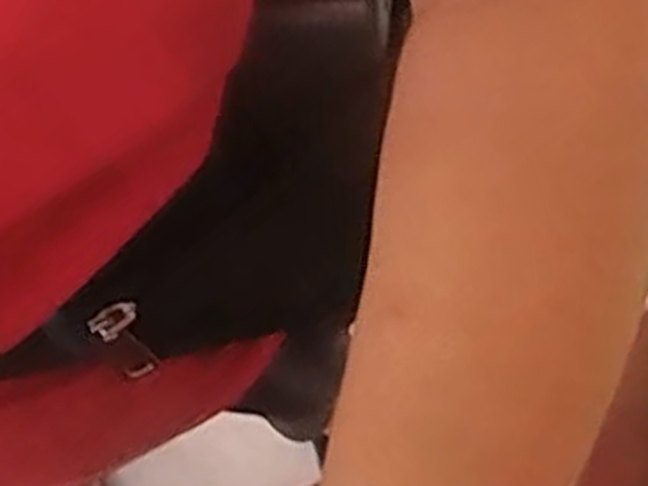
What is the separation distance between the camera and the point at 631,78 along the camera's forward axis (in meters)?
0.206

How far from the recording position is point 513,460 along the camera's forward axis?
194 mm

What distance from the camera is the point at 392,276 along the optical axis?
21.6 cm

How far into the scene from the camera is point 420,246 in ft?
0.687

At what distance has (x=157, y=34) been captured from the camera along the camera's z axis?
0.760ft

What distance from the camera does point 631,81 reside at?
206 millimetres

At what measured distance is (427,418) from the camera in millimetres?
200

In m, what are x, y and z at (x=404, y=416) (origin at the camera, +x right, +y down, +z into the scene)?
(0.016, 0.033, 0.204)

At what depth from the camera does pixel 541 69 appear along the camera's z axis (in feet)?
0.685

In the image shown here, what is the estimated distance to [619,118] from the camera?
205 millimetres
